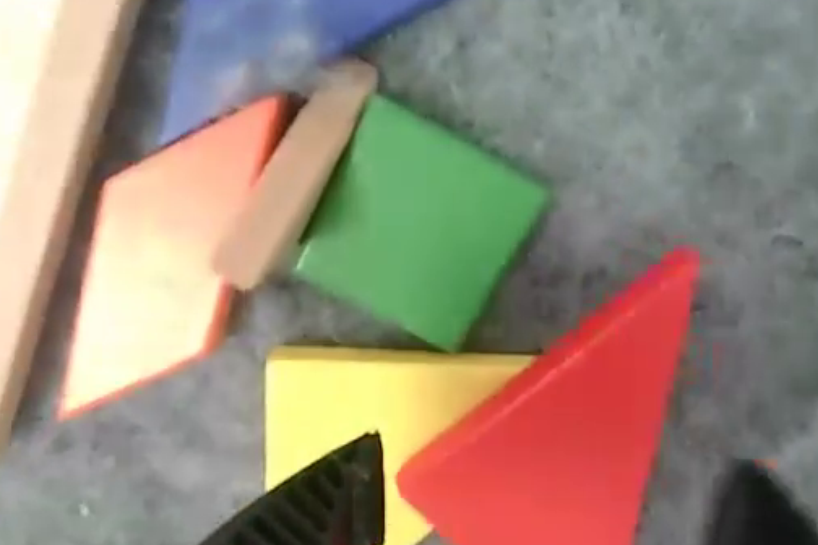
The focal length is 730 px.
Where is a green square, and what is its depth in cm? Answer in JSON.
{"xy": [421, 221], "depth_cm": 13.2}
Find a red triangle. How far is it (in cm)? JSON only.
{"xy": [533, 484], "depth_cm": 13.8}
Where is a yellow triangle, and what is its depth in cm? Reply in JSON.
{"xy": [327, 394], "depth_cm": 14.1}
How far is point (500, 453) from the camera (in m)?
0.14
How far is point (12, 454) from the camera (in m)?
0.15
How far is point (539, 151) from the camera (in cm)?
13.6
